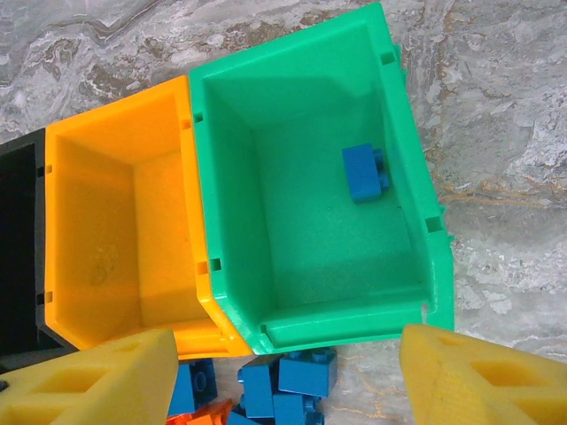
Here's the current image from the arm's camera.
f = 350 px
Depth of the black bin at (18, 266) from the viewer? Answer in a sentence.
That's 31.8 centimetres.
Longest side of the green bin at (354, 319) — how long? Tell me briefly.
Approximately 18.3 centimetres.
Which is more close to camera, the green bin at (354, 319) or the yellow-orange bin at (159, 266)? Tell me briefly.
The green bin, I think.
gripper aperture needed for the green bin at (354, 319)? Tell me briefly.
Roughly 11.8 centimetres.
